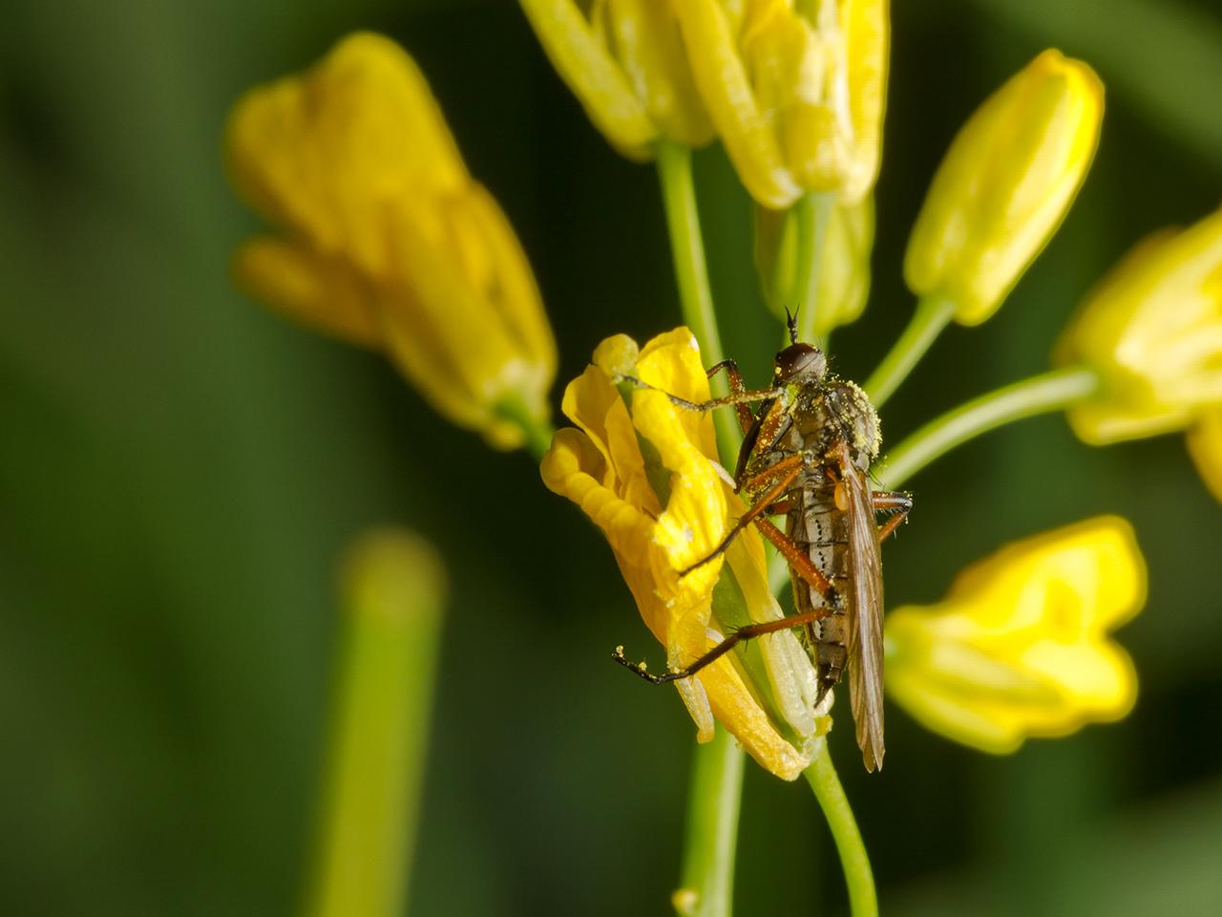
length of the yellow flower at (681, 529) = 1 centimeter
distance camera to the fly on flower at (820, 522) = 7 centimeters
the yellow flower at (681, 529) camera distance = 6 centimeters
